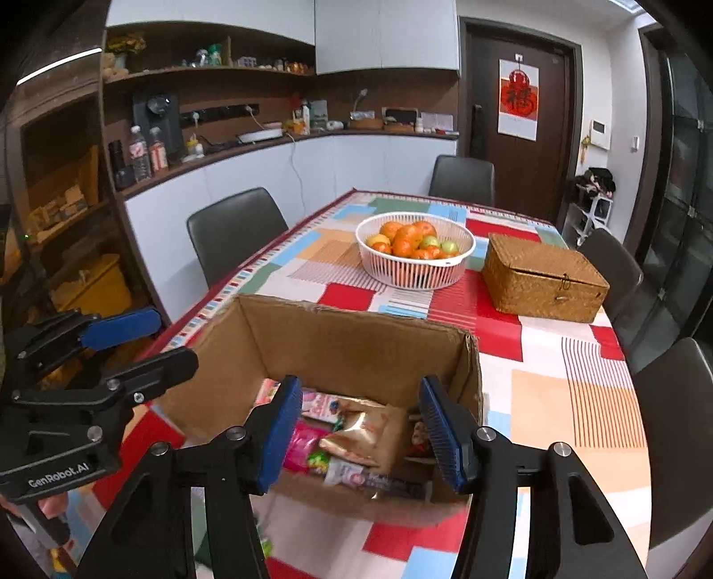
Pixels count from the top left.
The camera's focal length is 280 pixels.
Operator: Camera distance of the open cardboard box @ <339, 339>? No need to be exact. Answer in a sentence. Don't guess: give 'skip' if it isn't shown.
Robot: Measured from the camera, the open cardboard box @ <339, 339> is 259 mm away.
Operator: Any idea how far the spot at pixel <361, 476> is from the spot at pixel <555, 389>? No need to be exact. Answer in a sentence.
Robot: The distance of the spot at pixel <361, 476> from the spot at pixel <555, 389> is about 303 mm.
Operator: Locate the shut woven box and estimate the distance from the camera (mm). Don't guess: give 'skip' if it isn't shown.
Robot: <544, 276>, 400 mm
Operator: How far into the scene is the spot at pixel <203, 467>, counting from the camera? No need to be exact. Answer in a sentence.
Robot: The distance between the lens and the spot at pixel <203, 467> is 62 mm.
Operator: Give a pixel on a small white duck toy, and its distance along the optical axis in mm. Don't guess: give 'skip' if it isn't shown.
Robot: skip
